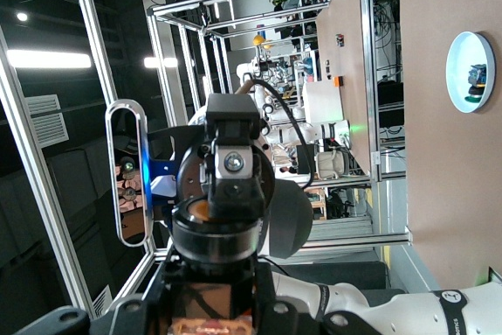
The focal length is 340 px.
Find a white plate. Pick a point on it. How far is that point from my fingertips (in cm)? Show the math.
Where the fingertips would meet: pixel (217, 282), depth ≈ 16.4 cm
White plate: pixel (471, 48), depth ≈ 75.2 cm
Forward = object depth - fingertip depth = 75.2 - 16.4 = 58.8 cm
Right of the fingertips ≈ 53.1 cm
Down from the fingertips ≈ -30.7 cm
Straight-line distance = √(forward² + right² + down²) = √(58.8² + 53.1² + (-30.7)²) = 85.0 cm
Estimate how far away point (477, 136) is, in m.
0.788
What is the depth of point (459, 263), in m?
0.962
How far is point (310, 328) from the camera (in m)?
0.112
